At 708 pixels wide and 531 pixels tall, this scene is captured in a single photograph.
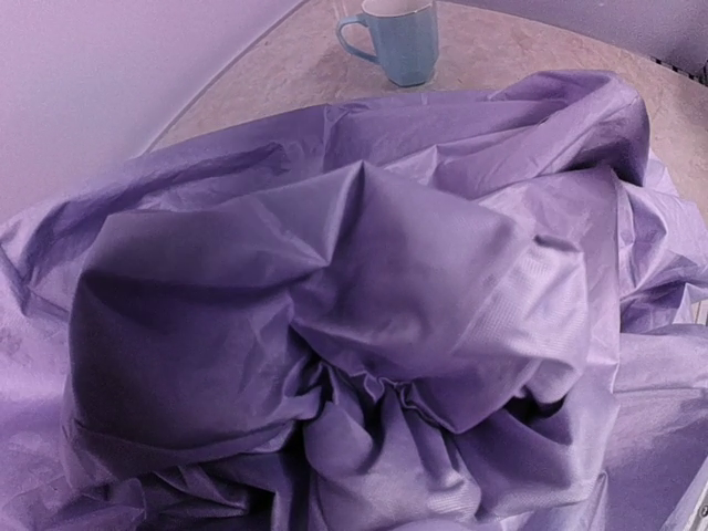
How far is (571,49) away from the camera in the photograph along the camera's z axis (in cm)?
42.9

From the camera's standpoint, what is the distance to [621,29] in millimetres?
448

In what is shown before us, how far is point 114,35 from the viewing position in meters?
0.407

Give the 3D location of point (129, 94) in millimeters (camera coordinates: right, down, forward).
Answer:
(-334, -255, 475)

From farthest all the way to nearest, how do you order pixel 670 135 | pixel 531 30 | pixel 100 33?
pixel 531 30, pixel 100 33, pixel 670 135

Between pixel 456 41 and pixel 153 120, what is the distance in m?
0.472

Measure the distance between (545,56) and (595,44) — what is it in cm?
10.0

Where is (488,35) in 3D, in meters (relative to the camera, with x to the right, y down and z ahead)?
(0.190, -0.329, 0.470)

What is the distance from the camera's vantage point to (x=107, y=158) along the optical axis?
1.614 ft

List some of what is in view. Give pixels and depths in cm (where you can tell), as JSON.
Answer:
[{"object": "pale blue mug", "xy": [398, 42], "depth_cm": 37.9}, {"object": "umbrella", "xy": [365, 277]}]

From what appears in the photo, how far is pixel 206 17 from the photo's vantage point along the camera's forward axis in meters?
0.514

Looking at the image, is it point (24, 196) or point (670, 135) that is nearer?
point (670, 135)

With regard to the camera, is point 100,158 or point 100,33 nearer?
point 100,33

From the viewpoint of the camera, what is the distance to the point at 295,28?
0.583 m

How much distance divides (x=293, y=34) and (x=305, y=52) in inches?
3.00

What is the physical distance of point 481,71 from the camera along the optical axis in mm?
437

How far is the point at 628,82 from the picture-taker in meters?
0.385

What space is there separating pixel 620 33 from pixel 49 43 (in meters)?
0.840
